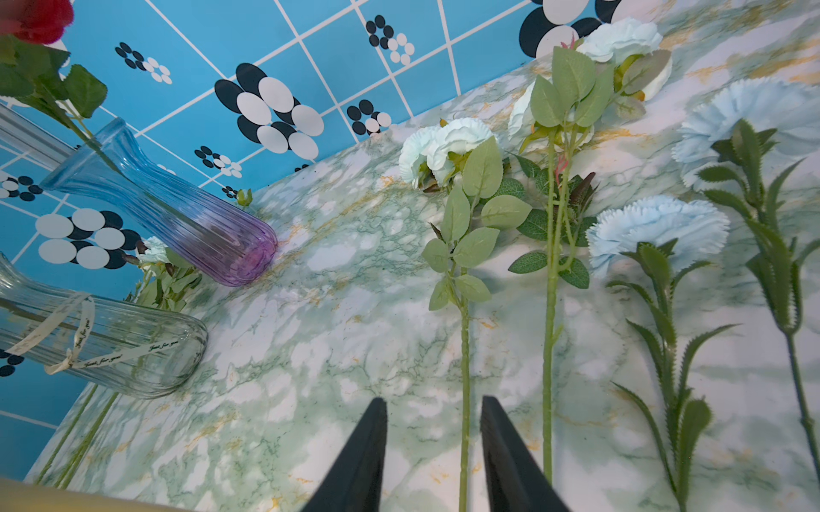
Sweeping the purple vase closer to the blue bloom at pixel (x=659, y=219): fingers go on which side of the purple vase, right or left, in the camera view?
Left.
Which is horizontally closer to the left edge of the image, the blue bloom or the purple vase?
The purple vase.
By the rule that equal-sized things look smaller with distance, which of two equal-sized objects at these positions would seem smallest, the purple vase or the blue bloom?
The purple vase.
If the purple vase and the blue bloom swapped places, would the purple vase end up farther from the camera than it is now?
No.
